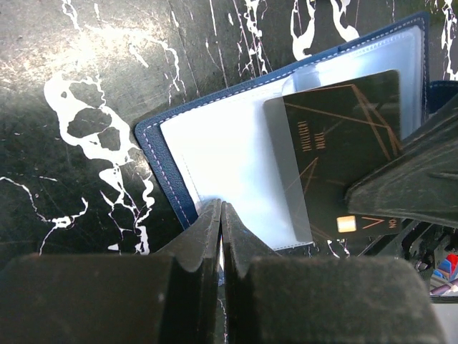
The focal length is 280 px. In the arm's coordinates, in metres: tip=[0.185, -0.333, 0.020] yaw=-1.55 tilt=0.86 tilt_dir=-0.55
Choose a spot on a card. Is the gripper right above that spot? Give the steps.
Card: pixel (344, 123)
Where the gripper would land: (213, 205)
Error right in the image: about 0.034 m
Error up in the image: about 0.045 m
Image right, in the arm's axes = (cos(yaw), sin(yaw)) = (cos(-1.55), sin(-1.55)) = (0.021, -1.000)
Image up, in the arm's axes = (-sin(yaw), cos(yaw)) = (1.000, 0.021)
Move = error right * image right + error up * image up = 0.034 * (0.021, -1.000) + 0.045 * (1.000, 0.021) = (0.046, -0.033) m
Target = tip + move = (0.185, -0.333) + (0.046, -0.033) = (0.231, -0.366) m
Length of the move = sqrt(0.046^2 + (-0.033)^2) = 0.057 m
Lined up (within 0.02 m)? 0.057 >= 0.02, so no
